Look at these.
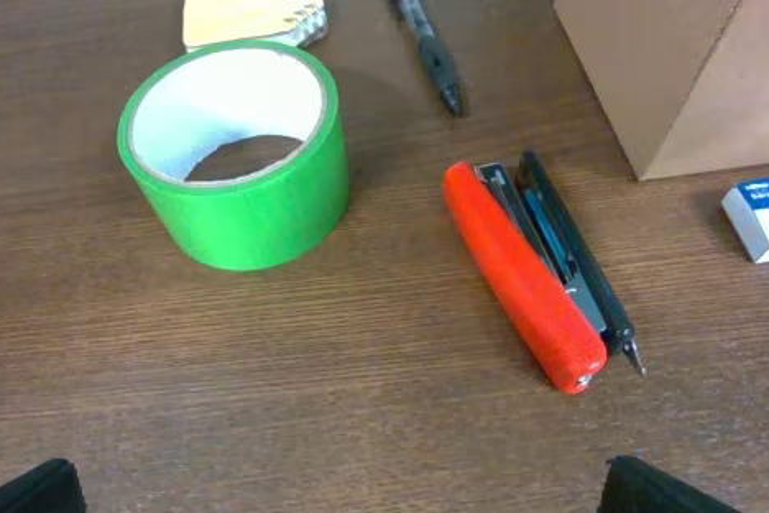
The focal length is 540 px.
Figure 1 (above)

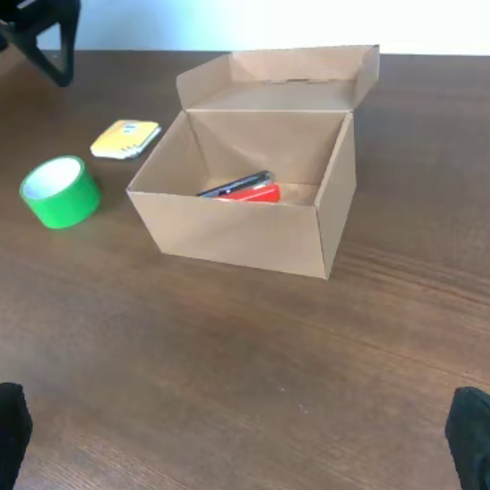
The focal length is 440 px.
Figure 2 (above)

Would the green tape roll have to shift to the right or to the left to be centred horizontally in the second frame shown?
right
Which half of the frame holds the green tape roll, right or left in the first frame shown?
left
